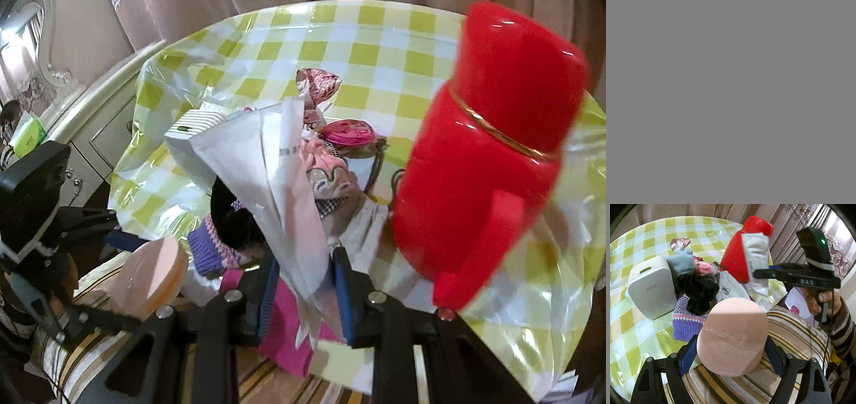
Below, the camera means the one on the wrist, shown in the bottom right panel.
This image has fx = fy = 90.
Depth estimate for the packet at (x=757, y=254), please. Use cm.
Answer: 13.5 centimetres
Who's farther from the camera here, the point at (x=728, y=237) or the round pink sponge at (x=733, y=327)?
Answer: the point at (x=728, y=237)
Find the depth of the grey-blue glove at (x=682, y=262). Use cm.
Answer: 14.7 centimetres
So is the purple knitted hat at (x=686, y=324) further from the camera than 10 centimetres, would you say? Yes or no?
Answer: yes
